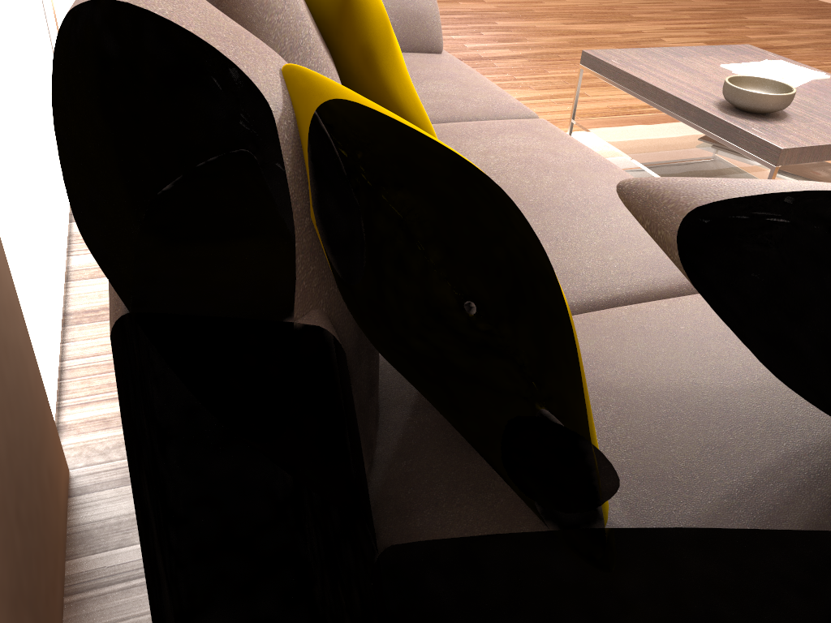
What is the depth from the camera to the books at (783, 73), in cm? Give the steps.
Opposite edges: (721, 64), (830, 77)
Physical size parallel to the image plane ~ 42.8 cm
Size in pixels = sqrt((830 - 721)**2 + (77 - 64)**2) = 110 px
Focal length ~ 720 px
Depth = focal length * physical size / size in pixels = 720 * 42.8 / 110 = 280.1 cm
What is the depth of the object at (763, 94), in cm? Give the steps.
Opposite edges: (722, 88), (793, 100)
Physical size parallel to the image plane ~ 23.4 cm
Size in pixels = sqrt((793 - 722)**2 + (100 - 88)**2) = 72 px
Depth = focal length * physical size / size in pixels = 720 * 23.4 / 72 = 234.0 cm
